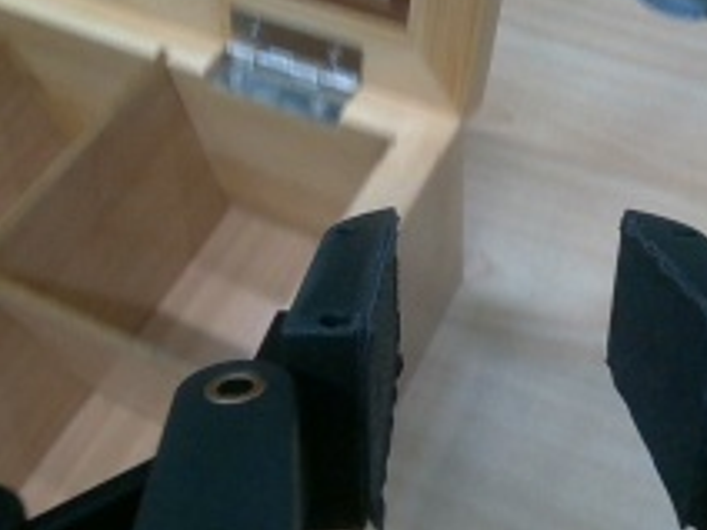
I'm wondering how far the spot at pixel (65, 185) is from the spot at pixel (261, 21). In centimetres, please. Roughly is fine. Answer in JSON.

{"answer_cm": 6}

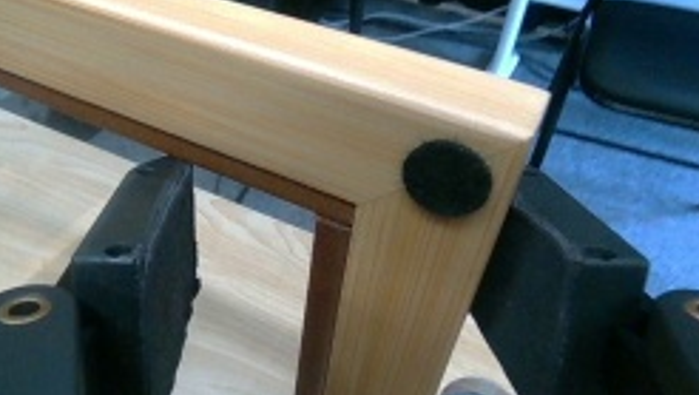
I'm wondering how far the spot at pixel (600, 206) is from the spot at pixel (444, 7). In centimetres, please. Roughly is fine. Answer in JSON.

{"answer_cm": 93}

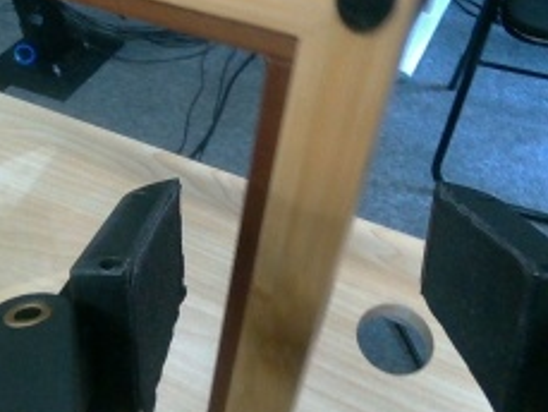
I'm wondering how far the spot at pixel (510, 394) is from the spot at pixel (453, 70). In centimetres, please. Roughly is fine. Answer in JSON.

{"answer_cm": 153}

